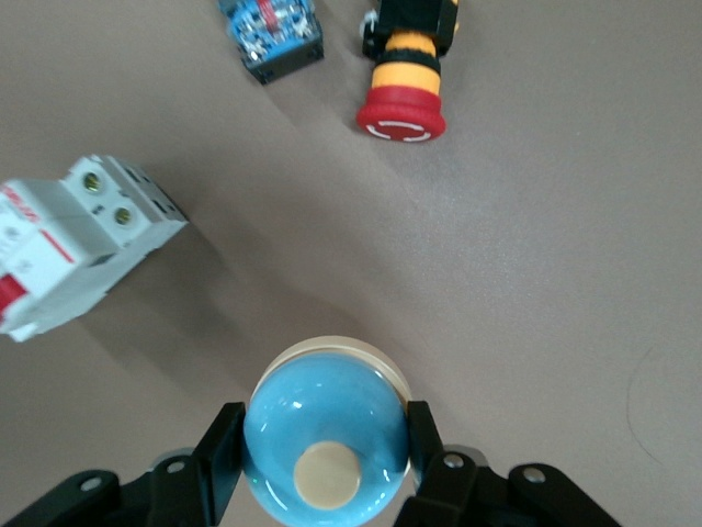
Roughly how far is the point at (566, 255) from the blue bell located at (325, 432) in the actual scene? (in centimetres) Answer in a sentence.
As the crow flies, the point at (566, 255) to the blue bell located at (325, 432) is 15.0 centimeters.
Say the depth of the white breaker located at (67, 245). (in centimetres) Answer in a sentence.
The estimated depth of the white breaker located at (67, 245) from the camera is 14.4 centimeters.
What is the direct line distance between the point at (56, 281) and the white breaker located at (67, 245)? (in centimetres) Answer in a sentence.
A straight line from the point at (56, 281) to the white breaker located at (67, 245) would be 1.3 centimeters long.
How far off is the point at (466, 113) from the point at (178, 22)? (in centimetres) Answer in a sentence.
The point at (466, 113) lies at a distance from the point at (178, 22) of about 13.9 centimeters.
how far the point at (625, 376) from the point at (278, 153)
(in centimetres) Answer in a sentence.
The distance separating the point at (625, 376) and the point at (278, 153) is roughly 20.8 centimeters.
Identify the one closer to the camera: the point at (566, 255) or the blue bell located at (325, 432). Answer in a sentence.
Of the blue bell located at (325, 432) and the point at (566, 255), the one nearer the lens is the blue bell located at (325, 432).
